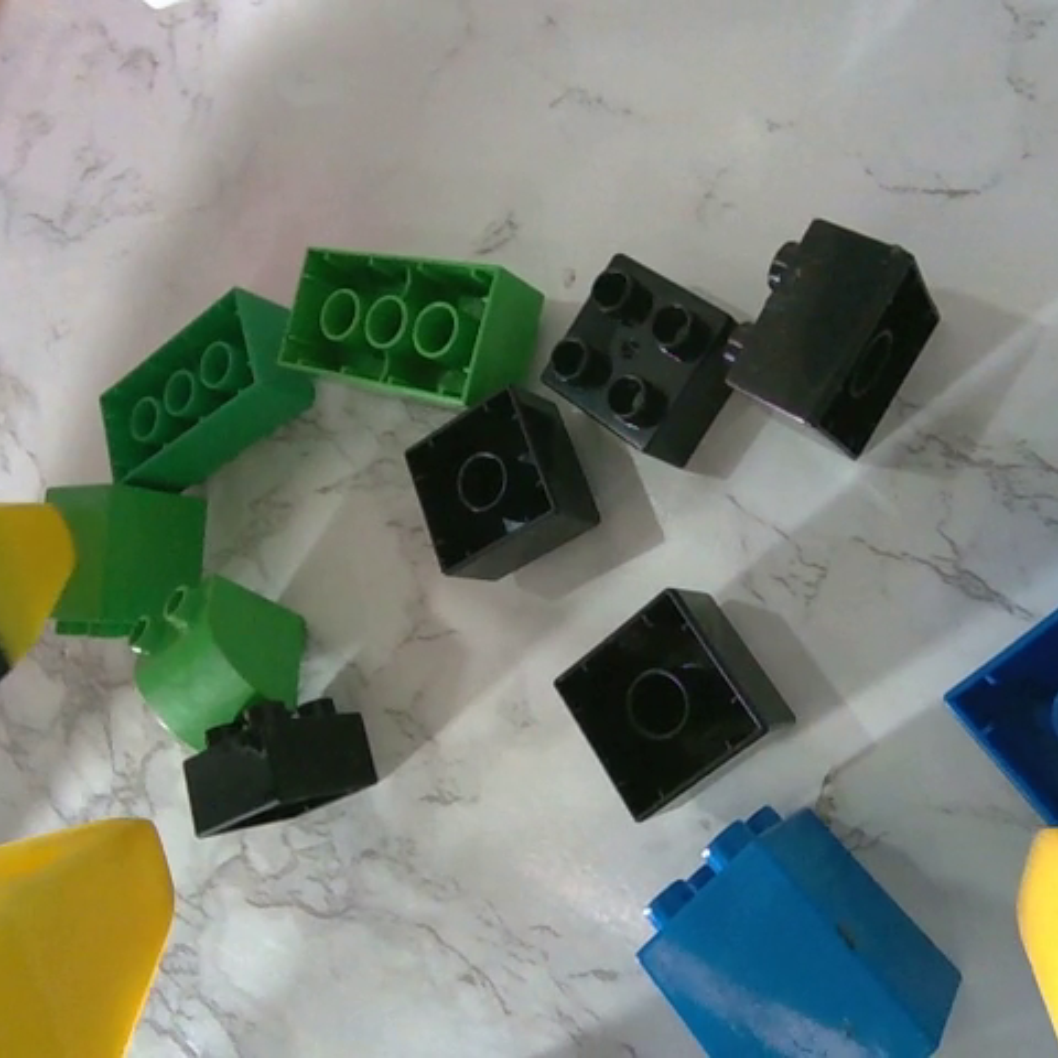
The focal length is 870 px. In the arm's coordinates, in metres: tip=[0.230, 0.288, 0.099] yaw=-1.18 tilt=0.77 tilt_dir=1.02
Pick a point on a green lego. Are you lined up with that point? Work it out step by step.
Green lego: at (441, 331)
Going straight down, the gripper lands at: (818, 788)
Error right in the image ≈ -0.080 m
Error up in the image ≈ 0.101 m
Image right, in the arm's axes = (cos(yaw), sin(yaw)) = (cos(-1.18), sin(-1.18)) = (0.381, -0.925)
Image up, in the arm's axes = (-sin(yaw), cos(yaw)) = (0.925, 0.381)
Move = error right × image right + error up × image up = -0.080 × (0.381, -0.925) + 0.101 × (0.925, 0.381) = (0.063, 0.112) m
New position = tip + move = (0.230, 0.288) + (0.063, 0.112) = (0.293, 0.400) m
Distance to move = √(0.063² + 0.112²) = 0.129 m
Lined up (within 0.02 m)? 0.129 ≥ 0.02, so no
